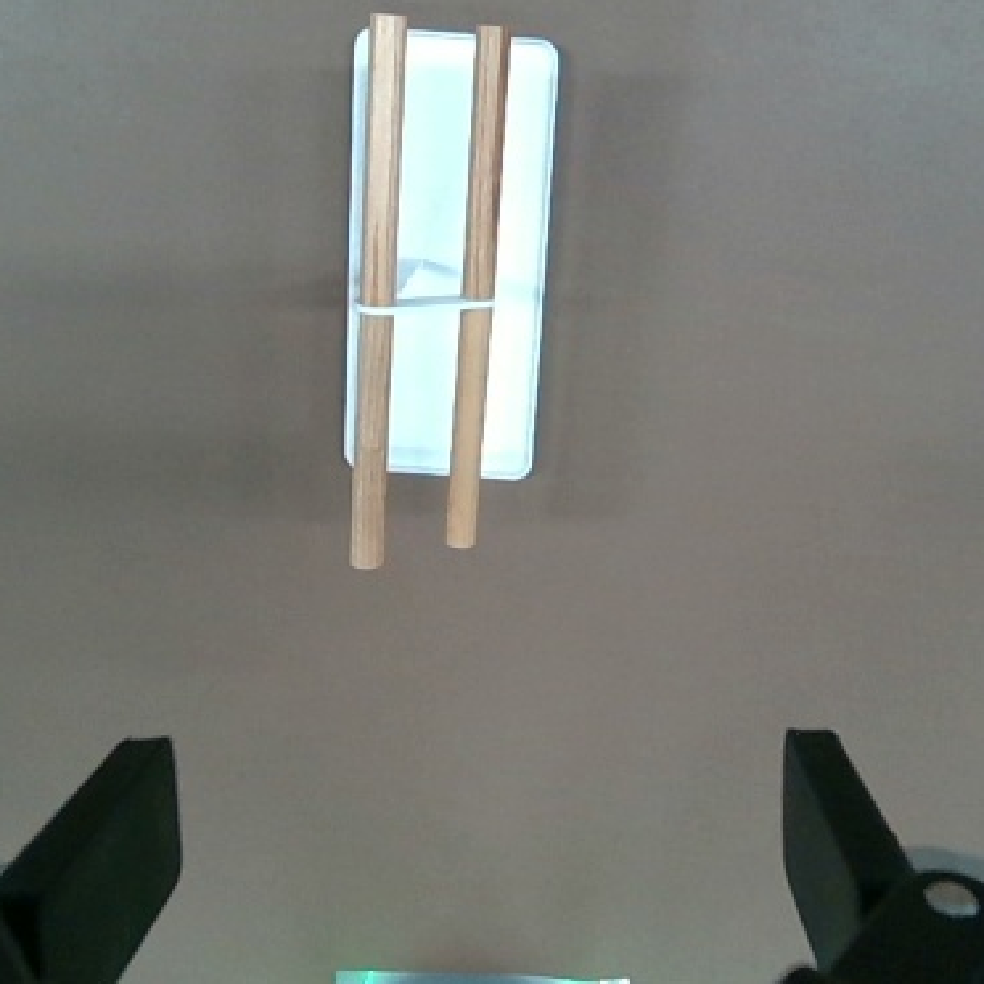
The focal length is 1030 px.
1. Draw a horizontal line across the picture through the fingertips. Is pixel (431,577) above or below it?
above
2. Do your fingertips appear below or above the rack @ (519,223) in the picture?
below
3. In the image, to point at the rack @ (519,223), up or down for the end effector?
up
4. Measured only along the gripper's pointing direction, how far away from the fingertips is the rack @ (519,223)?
approx. 39.7 centimetres
